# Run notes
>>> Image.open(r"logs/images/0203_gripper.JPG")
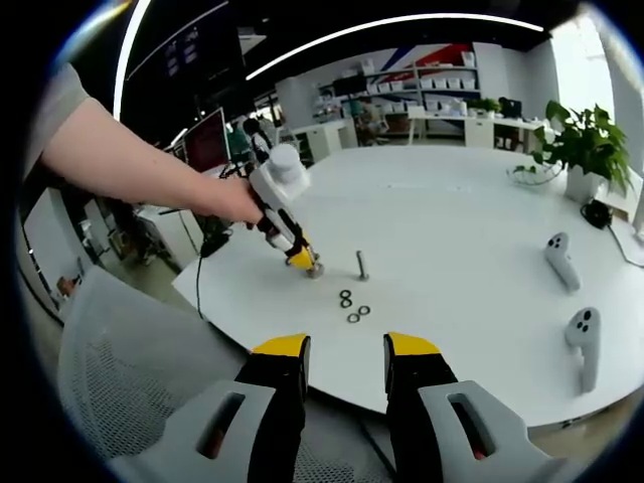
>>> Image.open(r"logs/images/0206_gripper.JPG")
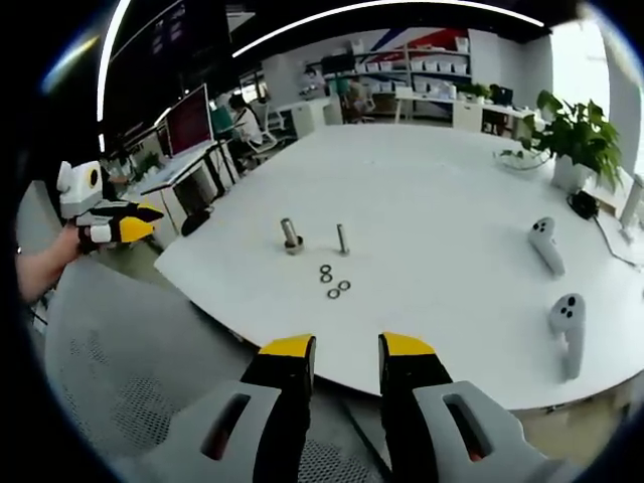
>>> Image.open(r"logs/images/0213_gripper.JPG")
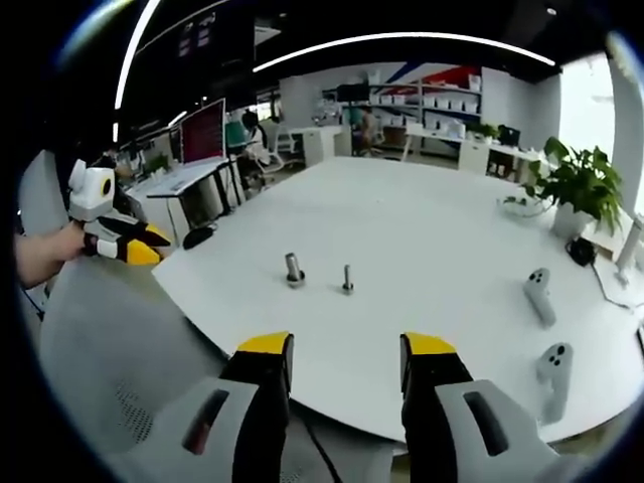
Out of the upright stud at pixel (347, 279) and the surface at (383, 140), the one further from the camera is the surface at (383, 140).
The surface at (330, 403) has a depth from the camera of 21.3 cm.
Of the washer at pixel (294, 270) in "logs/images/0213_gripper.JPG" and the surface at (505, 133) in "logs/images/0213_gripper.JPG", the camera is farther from the surface at (505, 133) in "logs/images/0213_gripper.JPG".
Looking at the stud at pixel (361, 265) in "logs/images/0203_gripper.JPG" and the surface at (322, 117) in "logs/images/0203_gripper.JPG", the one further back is the surface at (322, 117) in "logs/images/0203_gripper.JPG".
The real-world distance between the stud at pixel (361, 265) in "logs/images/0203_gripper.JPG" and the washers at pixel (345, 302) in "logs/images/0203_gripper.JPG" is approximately 6.6 cm.
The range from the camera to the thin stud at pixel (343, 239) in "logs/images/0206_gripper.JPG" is 34.7 cm.
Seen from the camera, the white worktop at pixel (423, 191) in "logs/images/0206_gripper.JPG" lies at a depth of 47.6 cm.
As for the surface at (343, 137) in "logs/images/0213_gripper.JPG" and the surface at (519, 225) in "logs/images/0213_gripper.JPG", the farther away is the surface at (343, 137) in "logs/images/0213_gripper.JPG".
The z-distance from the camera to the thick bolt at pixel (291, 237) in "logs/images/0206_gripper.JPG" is 37.1 cm.
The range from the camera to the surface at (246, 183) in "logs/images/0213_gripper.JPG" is 270.7 cm.
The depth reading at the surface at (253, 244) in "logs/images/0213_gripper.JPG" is 52.7 cm.
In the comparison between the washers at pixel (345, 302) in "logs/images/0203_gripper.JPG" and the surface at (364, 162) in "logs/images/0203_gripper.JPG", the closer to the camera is the washers at pixel (345, 302) in "logs/images/0203_gripper.JPG".
